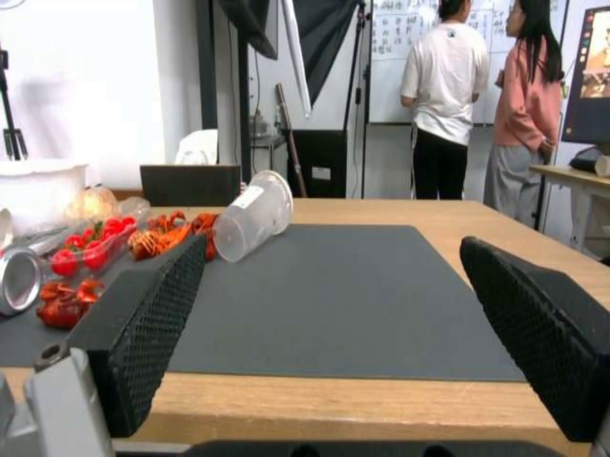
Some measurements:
Query: checking depth order, the spot at pixel column 312, row 181 or the spot at pixel column 511, row 377 nearer the camera?
Result: the spot at pixel column 511, row 377
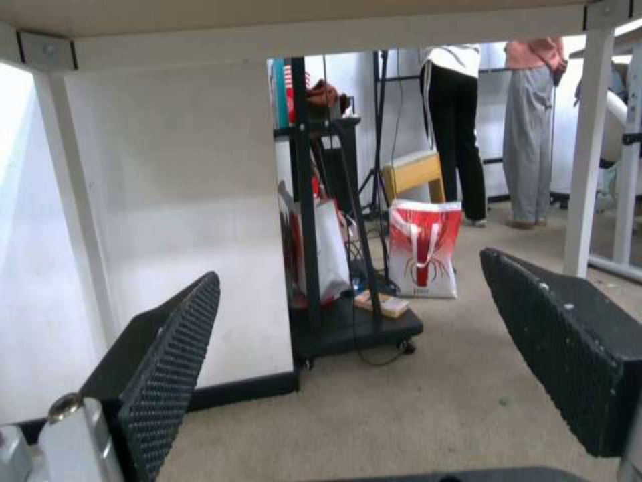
Query: checking depth order, the spot at pixel column 487, row 166 or the spot at pixel column 53, row 108 nearer the camera?
Result: the spot at pixel column 53, row 108
